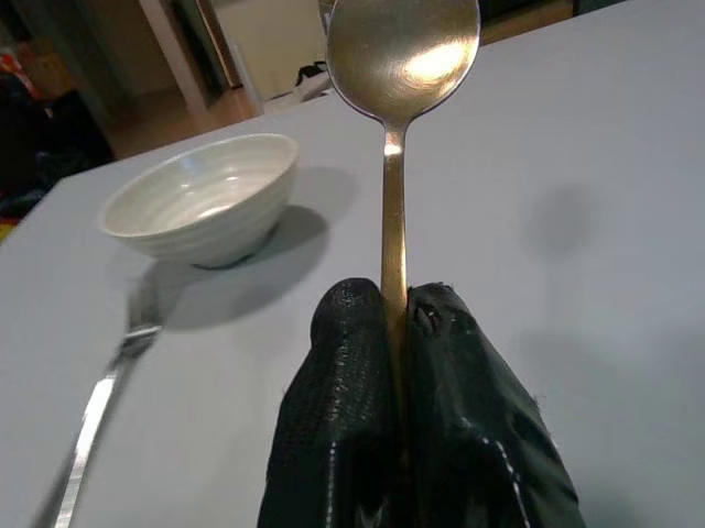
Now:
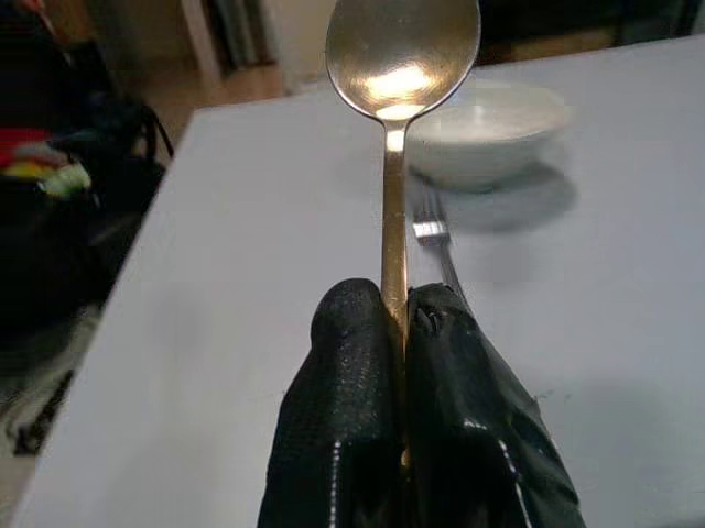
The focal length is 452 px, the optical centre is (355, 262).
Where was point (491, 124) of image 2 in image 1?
[245, 180]
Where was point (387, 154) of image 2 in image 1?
moved
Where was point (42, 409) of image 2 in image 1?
hidden
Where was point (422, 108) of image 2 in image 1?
moved
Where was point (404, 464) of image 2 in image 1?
on the gripper
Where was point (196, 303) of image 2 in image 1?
out of view
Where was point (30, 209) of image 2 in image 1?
out of view
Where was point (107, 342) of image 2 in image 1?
out of view
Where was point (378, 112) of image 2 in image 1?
moved
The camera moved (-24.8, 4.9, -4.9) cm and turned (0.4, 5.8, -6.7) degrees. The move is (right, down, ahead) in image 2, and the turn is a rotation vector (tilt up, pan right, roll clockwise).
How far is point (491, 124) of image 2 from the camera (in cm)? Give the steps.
Match in image 1: (245, 180)
Lens distortion: small
With the camera's turn undone = (245, 180) rotated by (-0.4, -5.8, 6.7) degrees = (206, 166)
Shift in x = 206 - 491 = -285 px
Pixels from centre = 206 - 355 = -149 px
Depth = (focal length × move right - pixels from centre × move ahead) / shift = (452 × (-24.8) - (-149) × (-4.9)) / (-285) = (-11209.6 - 730.1) / (-285) = -11939.7 / (-285) = 41.9 cm
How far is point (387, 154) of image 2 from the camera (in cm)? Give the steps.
Match in image 1: it moved, so can't triangulate
Depth ≈ 12.5 cm
